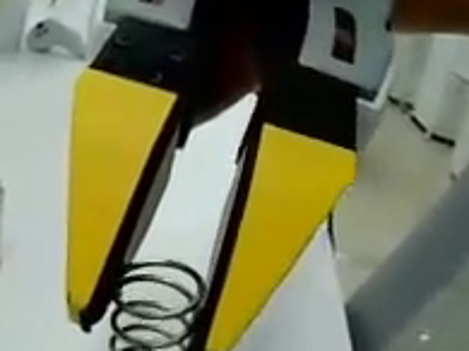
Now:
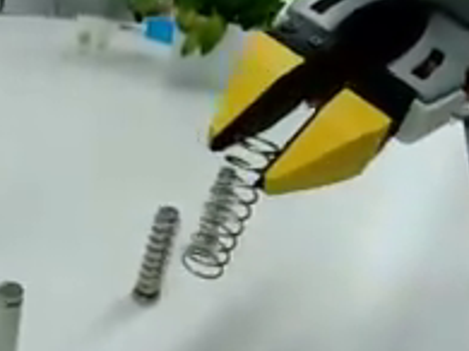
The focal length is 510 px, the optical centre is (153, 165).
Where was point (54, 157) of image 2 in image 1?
out of view
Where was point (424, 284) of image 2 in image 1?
hidden
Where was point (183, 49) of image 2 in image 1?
out of view
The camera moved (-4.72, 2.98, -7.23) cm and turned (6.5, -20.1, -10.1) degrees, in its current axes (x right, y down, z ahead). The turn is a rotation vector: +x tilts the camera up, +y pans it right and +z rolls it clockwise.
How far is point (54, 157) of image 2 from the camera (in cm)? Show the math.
Same point in image 1: out of view, so can't triangulate
Estimated depth: about 45.6 cm
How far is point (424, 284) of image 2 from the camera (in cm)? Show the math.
Same point in image 1: hidden, so can't triangulate
Estimated depth: about 37.4 cm
